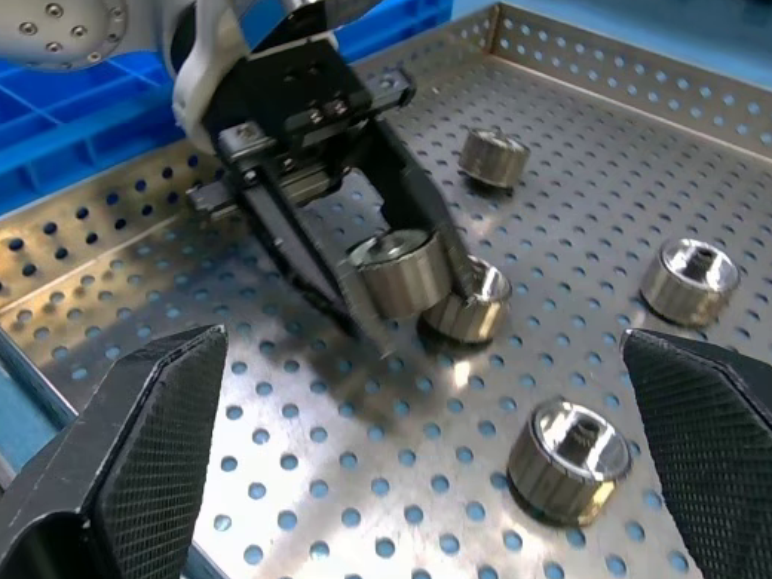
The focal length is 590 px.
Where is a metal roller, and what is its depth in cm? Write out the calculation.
Position in the image: (569, 459)
Opposite edges: (538, 515), (597, 412)
Apparent span = sqrt((597 - 538)**2 + (515 - 412)**2) = 119 px
Actual span ~ 4.1 cm
Distance from the camera = focal length * actual span / apparent span = 590 * 4.1 / 119 = 20.3 cm
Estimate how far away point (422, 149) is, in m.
0.362
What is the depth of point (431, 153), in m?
0.358
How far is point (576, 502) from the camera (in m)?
0.188
